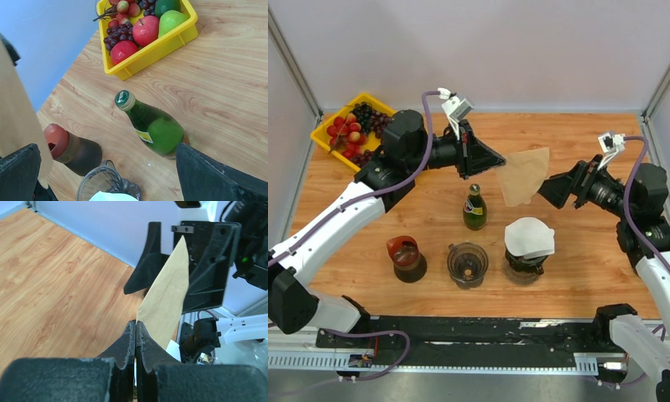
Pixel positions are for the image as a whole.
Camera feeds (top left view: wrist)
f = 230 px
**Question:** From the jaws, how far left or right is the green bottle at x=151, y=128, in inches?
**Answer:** 2.9 inches right.

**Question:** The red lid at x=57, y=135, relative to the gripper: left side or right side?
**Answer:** Left.

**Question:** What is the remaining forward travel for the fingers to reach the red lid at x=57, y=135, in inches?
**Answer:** 8.1 inches.

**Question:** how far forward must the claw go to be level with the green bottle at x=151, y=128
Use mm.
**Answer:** 140 millimeters.

